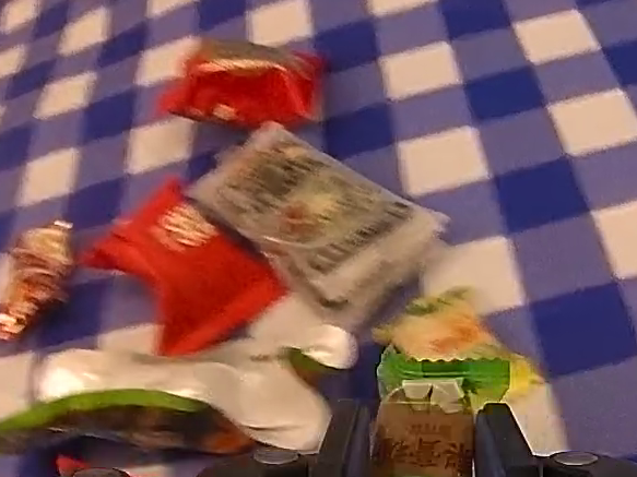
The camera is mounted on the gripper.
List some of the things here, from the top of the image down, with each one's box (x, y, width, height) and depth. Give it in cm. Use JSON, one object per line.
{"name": "red candy packet", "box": [158, 40, 167, 89], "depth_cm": 30.7}
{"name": "clear plastic snack packet", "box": [188, 124, 257, 205], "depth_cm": 24.4}
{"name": "red candy packet", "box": [80, 178, 206, 178], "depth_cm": 25.3}

